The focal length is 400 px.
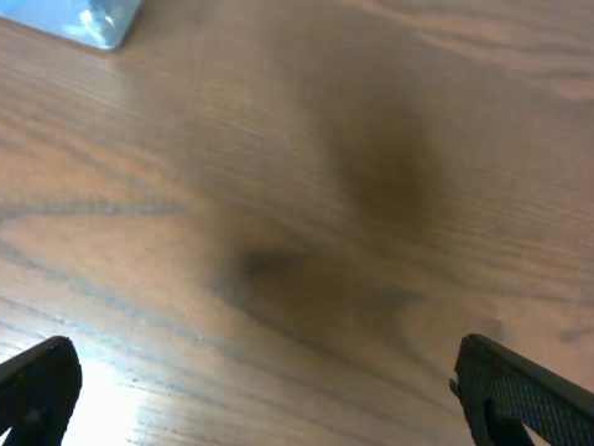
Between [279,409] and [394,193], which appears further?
[394,193]

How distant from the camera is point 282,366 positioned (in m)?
0.23

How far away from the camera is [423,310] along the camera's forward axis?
0.838 ft

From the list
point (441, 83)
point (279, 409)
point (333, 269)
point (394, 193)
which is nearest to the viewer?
point (279, 409)

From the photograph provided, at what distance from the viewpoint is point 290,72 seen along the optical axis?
26.6 cm

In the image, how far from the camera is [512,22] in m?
0.32

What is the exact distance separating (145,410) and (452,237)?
21.2cm

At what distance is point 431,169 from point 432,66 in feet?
0.26

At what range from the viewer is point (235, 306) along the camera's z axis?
0.746 ft

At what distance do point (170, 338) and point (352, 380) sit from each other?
4.20 inches

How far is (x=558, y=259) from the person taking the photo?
0.944 ft

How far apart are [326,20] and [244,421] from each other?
0.861 ft

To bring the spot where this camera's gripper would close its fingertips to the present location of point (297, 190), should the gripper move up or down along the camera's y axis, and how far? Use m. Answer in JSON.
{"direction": "up", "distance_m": 0.055}

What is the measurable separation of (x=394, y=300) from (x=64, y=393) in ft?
0.66

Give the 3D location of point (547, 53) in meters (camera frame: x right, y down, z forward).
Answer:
(0.191, -0.130, 0.324)

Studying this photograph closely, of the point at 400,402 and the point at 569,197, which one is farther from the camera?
the point at 569,197

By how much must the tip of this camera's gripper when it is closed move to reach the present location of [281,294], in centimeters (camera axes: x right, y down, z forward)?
(0.0, 0.7, 14.1)

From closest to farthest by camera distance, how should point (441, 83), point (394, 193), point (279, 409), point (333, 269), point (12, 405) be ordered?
point (12, 405), point (279, 409), point (333, 269), point (394, 193), point (441, 83)

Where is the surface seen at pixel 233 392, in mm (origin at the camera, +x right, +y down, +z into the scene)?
(-35, 93, 218)

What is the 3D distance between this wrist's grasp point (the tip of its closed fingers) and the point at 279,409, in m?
0.14

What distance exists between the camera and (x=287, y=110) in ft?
0.85

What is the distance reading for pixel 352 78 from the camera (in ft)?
0.91

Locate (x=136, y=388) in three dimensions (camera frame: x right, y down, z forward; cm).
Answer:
(-8.5, 8.8, 20.6)

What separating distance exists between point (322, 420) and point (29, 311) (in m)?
0.17

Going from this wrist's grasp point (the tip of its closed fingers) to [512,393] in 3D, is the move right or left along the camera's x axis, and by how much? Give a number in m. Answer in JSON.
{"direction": "right", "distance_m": 0.049}

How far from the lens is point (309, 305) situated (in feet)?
0.78

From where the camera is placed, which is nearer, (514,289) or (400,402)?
(400,402)
